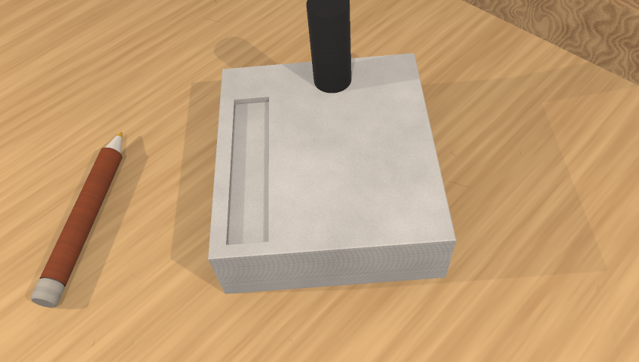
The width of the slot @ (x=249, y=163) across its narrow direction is 22 millimetres.
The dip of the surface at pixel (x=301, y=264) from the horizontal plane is 90 deg.
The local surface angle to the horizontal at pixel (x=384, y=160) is 0 deg.
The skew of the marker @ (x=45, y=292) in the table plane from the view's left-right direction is 82 deg.
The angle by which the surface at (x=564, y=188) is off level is 0 deg.
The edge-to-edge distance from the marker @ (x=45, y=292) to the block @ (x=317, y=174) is 72 millimetres.
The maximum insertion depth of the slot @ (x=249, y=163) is 4 millimetres.
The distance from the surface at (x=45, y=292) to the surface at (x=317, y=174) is 162 millimetres.
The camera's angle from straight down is 36 deg.
